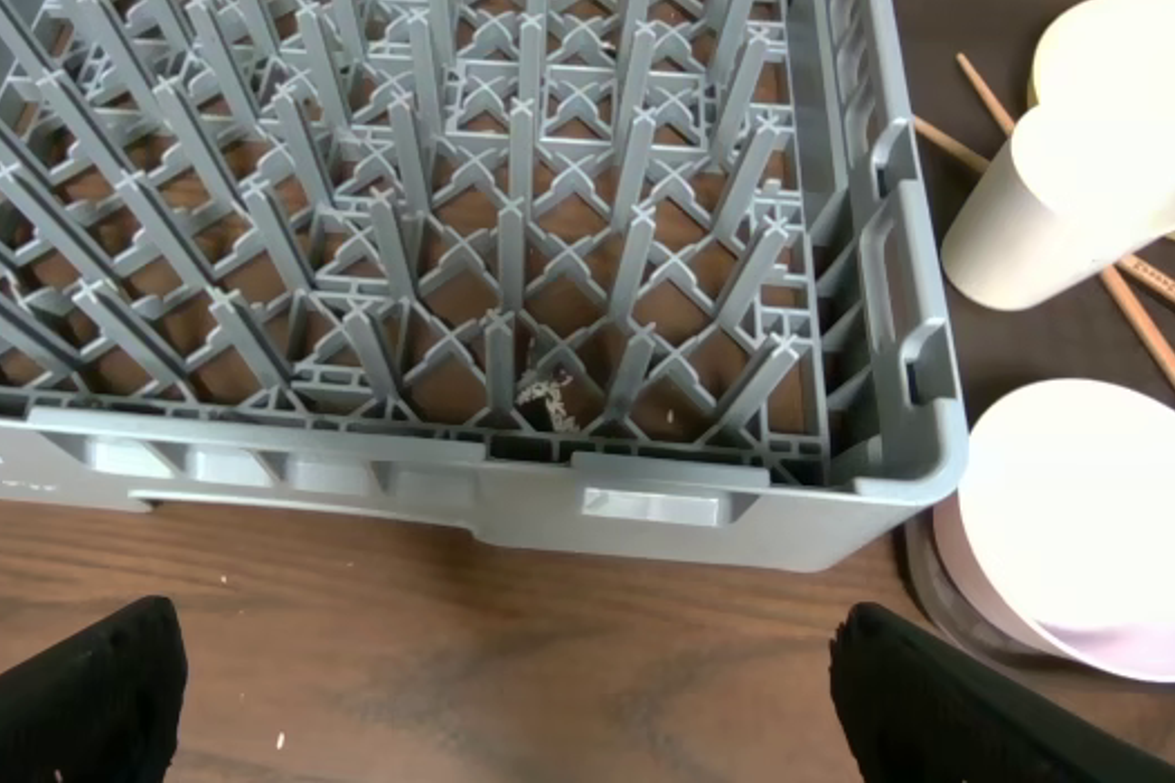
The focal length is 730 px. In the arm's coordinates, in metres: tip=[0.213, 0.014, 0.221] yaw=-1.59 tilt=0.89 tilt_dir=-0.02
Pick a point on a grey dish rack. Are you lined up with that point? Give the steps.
Grey dish rack: at (450, 249)
Spot straight below the gripper: (501, 690)
Offset right in the picture ≈ -0.028 m
Offset up in the picture ≈ 0.202 m
Picture right, in the arm's axes = (cos(yaw), sin(yaw)) = (cos(-1.59), sin(-1.59)) = (-0.019, -1.000)
Picture up, in the arm's axes = (-sin(yaw), cos(yaw)) = (1.000, -0.019)
Move = offset right · picture right + offset up · picture up = -0.028 · (-0.019, -1.000) + 0.202 · (1.000, -0.019) = (0.203, 0.024) m
New position = tip + move = (0.213, 0.014) + (0.203, 0.024) = (0.416, 0.038) m
Length of the move = √(0.203² + 0.024²) = 0.204 m
Lined up (within 0.02 m)? 0.204 ≥ 0.02, so no
